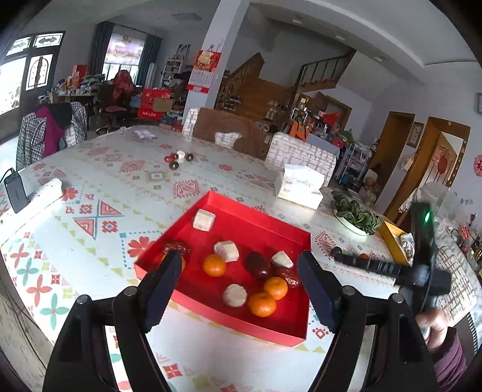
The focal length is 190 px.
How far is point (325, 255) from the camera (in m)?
0.371
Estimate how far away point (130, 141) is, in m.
0.585
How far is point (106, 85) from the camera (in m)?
2.103
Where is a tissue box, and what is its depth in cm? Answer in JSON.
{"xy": [310, 197], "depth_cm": 52.0}
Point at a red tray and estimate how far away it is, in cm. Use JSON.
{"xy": [253, 230], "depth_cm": 37.1}
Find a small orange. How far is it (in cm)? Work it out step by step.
Position in the image: (213, 264)
Edges: (202, 265), (226, 265)
Apparent span = 226 - 202 = 24 px
Real span ≈ 3.3 cm
Depth = focal length * real span / apparent span = 190 * 3.3 / 24 = 26.1 cm
